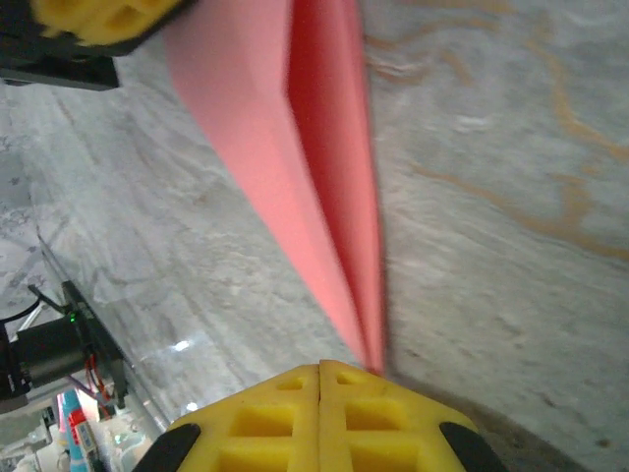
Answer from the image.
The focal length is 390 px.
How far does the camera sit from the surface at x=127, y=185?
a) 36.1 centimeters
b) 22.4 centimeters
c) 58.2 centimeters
b)
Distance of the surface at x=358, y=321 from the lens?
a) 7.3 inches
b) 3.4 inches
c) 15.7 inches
b)
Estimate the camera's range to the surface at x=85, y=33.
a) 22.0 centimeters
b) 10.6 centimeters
b)
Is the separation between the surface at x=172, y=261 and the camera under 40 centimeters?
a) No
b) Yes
b)
